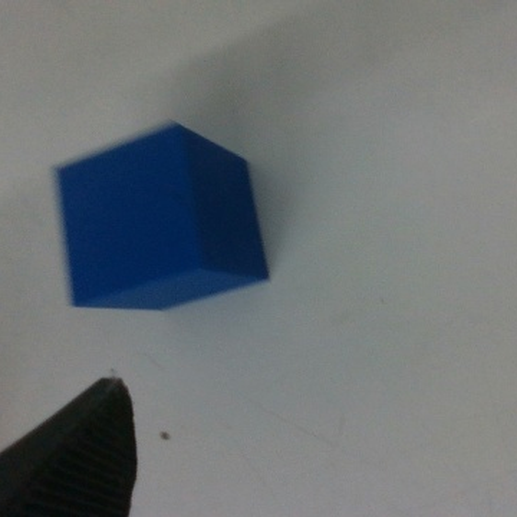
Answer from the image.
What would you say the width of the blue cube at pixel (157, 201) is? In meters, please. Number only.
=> 0.066
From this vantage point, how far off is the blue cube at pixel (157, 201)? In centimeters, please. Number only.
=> 20.6
